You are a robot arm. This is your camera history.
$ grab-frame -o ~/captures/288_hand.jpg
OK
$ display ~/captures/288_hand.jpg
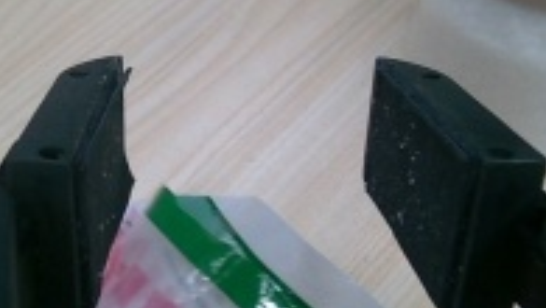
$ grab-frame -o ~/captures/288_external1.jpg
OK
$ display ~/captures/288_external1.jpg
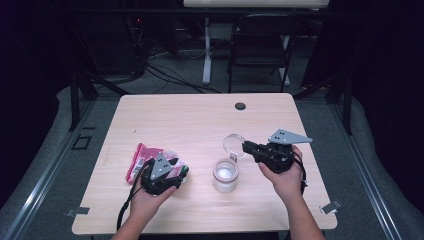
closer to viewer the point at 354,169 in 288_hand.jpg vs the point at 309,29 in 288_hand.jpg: The point at 354,169 in 288_hand.jpg.
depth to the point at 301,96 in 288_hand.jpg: 25.2 centimetres.
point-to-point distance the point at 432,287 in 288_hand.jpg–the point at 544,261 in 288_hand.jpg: 1.9 centimetres.
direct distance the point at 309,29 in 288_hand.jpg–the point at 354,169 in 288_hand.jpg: 7.5 centimetres.
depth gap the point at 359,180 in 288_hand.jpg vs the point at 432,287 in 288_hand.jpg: 13.6 centimetres.
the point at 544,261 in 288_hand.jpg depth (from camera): 7.8 centimetres.
